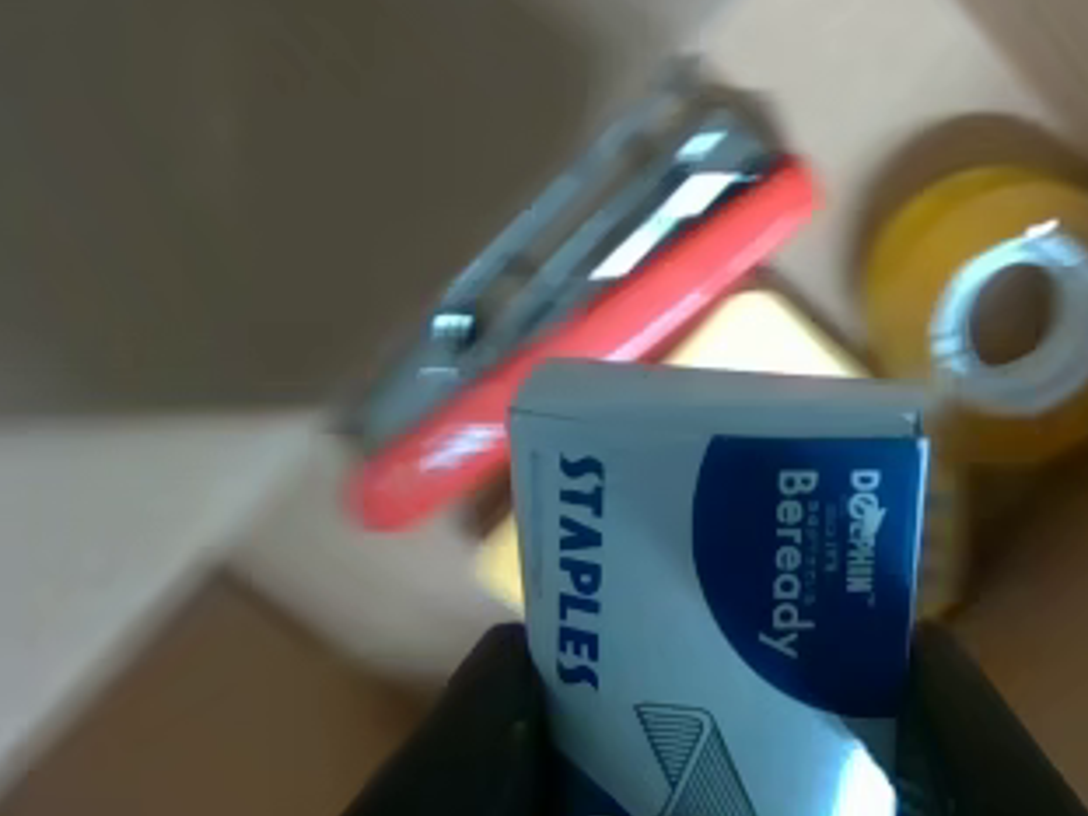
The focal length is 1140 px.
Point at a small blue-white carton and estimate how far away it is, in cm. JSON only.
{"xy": [718, 488], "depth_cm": 7.7}
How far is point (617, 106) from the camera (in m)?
0.111
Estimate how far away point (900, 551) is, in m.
0.078
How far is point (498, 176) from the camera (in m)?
0.112
